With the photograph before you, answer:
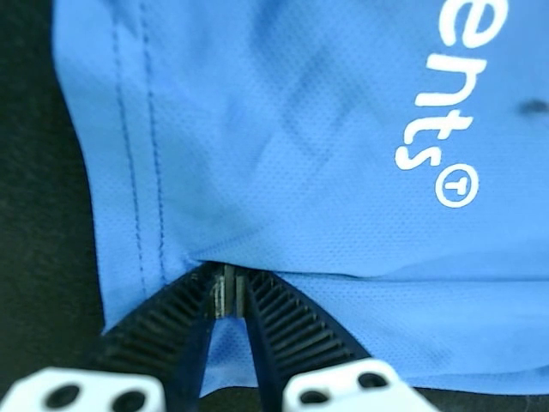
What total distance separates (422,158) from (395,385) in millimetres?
70

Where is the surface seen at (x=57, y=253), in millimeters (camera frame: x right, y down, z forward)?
(-62, 16, 117)

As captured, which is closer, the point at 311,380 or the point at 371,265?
the point at 311,380

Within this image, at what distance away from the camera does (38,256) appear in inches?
4.62

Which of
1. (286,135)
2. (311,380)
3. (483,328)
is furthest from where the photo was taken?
(483,328)

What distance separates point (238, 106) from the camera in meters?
0.099

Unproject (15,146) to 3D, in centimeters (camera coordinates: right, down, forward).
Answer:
(-6.6, -1.4, 10.4)

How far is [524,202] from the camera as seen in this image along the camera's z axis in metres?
0.129

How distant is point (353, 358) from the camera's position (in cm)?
8.4

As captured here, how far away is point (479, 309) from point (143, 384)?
0.125 metres

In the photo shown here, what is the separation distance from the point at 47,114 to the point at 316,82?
0.070 meters

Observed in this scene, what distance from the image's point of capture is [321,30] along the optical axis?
9.5cm

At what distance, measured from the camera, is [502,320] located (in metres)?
0.149

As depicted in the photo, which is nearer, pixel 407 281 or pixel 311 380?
pixel 311 380

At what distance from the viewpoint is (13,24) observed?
9.2 centimetres

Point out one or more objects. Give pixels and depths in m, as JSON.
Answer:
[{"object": "blue shirt", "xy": [292, 154], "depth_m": 0.105}]

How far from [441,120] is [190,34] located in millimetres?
74

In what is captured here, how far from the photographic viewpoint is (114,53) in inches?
3.44
